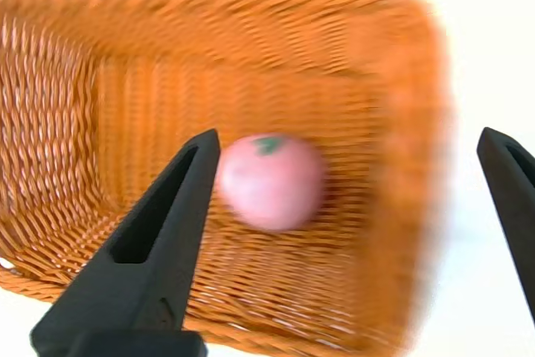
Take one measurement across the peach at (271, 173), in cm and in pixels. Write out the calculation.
Real size ≈ 6.2 cm
Endpoints: (266, 230), (275, 132)
Size in pixels = √((275 - 266)² + (230 - 132)²) = 98 px
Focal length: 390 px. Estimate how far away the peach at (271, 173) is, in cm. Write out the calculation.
Depth = focal length × real size / size in pixels = 390 × 6.2 / 98 = 24.7 cm
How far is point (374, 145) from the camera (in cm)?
26.5
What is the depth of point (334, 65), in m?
0.261
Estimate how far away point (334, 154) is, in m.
0.272
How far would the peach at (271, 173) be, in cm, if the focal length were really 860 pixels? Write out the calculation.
Depth = focal length × real size / size in pixels = 860 × 6.2 / 98 = 54.4 cm
